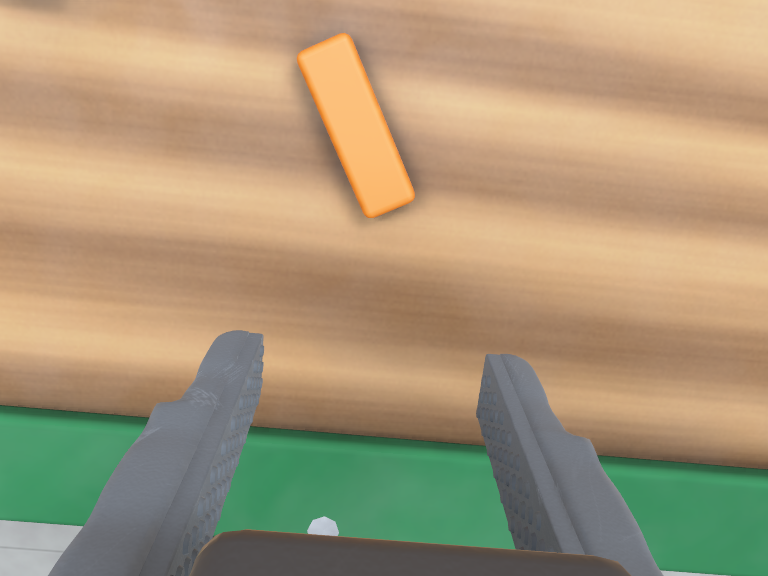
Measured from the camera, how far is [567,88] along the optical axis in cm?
24.1

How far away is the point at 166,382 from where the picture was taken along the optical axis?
0.274 metres

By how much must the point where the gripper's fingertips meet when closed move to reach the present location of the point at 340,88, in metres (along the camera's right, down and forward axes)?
(-0.012, -0.088, 0.063)

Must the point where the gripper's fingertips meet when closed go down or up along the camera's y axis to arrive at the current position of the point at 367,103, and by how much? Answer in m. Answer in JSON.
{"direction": "up", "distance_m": 0.084}

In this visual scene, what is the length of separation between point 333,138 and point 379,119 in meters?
0.017

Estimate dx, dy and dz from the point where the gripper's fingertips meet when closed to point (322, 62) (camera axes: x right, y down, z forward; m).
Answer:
(-0.018, -0.096, 0.060)

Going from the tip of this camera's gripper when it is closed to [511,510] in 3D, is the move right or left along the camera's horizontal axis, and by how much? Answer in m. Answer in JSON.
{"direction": "right", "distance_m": 0.027}

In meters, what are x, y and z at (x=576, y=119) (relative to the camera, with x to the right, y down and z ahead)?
(0.069, -0.060, 0.244)

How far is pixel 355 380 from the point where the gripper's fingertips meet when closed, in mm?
109

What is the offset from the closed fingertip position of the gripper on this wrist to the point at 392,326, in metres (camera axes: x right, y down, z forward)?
(0.006, -0.006, 0.101)

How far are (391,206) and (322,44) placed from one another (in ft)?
0.194

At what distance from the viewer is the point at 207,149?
246 mm

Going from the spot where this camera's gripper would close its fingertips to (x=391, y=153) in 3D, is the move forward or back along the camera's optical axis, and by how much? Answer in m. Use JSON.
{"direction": "forward", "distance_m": 0.070}

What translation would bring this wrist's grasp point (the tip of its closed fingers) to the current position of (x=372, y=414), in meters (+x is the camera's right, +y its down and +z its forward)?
(-0.002, 0.031, 0.113)

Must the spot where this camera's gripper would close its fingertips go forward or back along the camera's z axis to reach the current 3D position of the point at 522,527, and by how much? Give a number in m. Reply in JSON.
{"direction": "back", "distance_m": 0.047}

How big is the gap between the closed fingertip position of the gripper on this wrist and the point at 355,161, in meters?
0.096

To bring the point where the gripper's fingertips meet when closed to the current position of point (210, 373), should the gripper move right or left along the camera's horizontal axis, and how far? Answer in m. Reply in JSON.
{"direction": "left", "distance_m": 0.033}

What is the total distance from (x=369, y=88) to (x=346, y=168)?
0.028 meters

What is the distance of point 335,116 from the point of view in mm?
233
